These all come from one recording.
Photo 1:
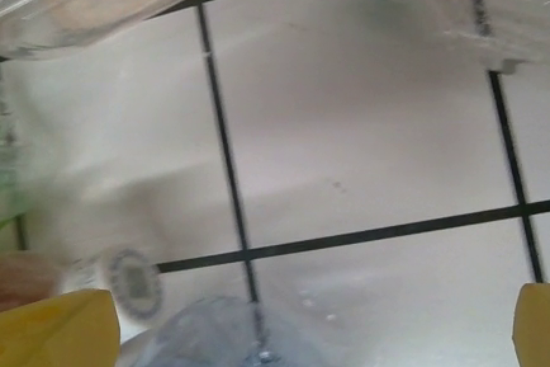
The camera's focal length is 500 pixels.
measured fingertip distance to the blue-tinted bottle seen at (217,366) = 7.5cm
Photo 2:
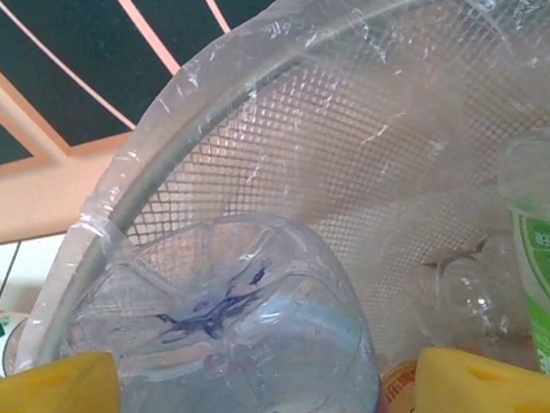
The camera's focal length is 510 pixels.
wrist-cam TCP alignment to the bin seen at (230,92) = 1.0cm to the left and 2.6cm up
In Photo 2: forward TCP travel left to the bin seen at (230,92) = 9.4cm
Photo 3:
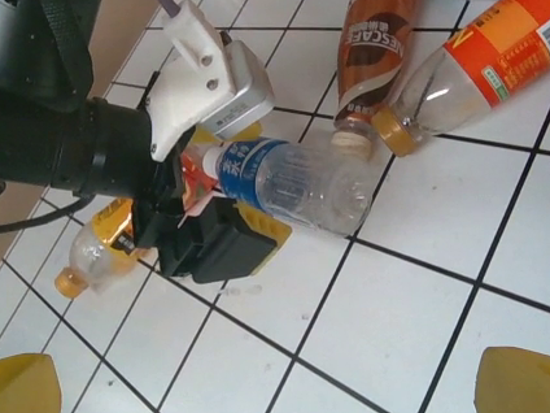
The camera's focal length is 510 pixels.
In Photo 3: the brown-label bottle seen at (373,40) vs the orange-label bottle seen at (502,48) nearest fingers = the orange-label bottle
